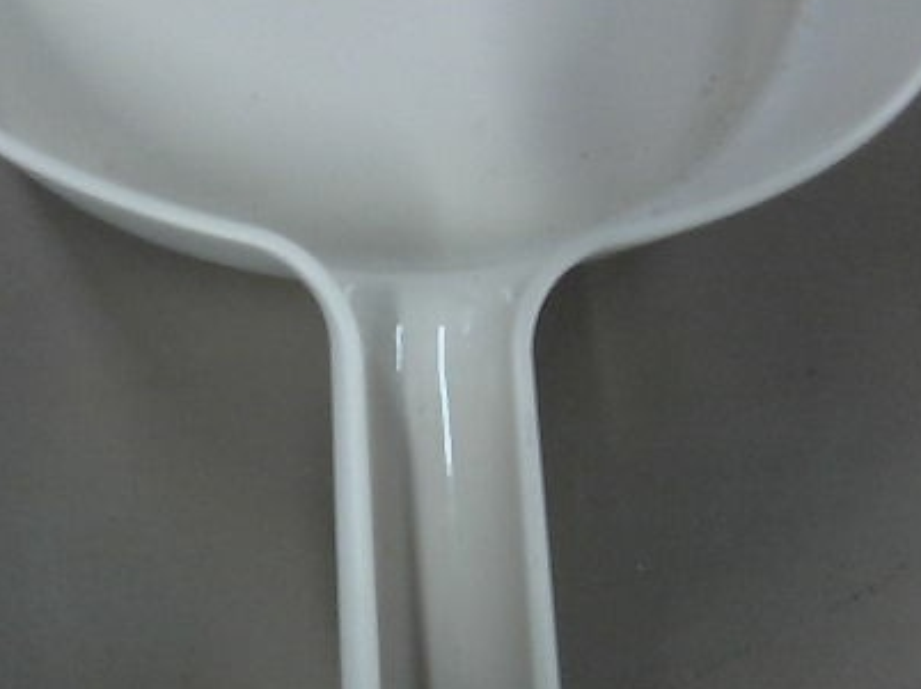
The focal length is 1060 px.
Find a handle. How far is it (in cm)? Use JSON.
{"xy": [447, 646], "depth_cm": 15.4}
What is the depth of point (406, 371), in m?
0.161
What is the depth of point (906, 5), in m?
0.194
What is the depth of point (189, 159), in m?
0.221
